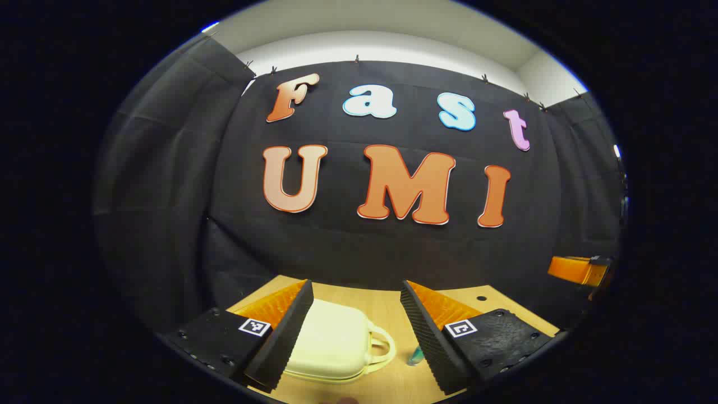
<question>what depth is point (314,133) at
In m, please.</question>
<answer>0.726 metres</answer>
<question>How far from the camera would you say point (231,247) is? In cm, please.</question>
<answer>73.7 centimetres</answer>
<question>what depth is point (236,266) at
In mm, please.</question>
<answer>727 millimetres</answer>
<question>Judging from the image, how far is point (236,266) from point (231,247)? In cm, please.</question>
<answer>12.0 centimetres</answer>
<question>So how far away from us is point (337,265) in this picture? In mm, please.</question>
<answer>740 millimetres</answer>
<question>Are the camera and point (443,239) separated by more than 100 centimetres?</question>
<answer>nope</answer>
